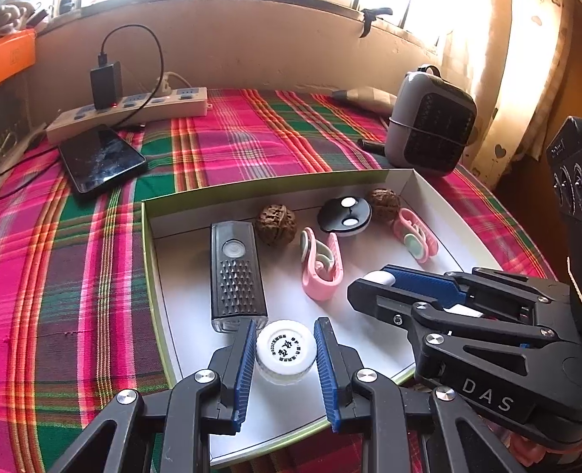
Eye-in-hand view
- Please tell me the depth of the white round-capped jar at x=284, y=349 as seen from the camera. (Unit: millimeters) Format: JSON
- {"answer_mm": 104}
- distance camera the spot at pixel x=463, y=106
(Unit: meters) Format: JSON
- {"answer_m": 0.245}
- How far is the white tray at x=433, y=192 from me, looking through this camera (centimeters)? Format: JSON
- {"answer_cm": 22.3}
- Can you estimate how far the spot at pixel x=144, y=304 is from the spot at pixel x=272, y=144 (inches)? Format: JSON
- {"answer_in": 8.6}
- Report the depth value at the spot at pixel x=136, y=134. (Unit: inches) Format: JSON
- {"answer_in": 10.8}
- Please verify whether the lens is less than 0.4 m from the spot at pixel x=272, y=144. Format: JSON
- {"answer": true}
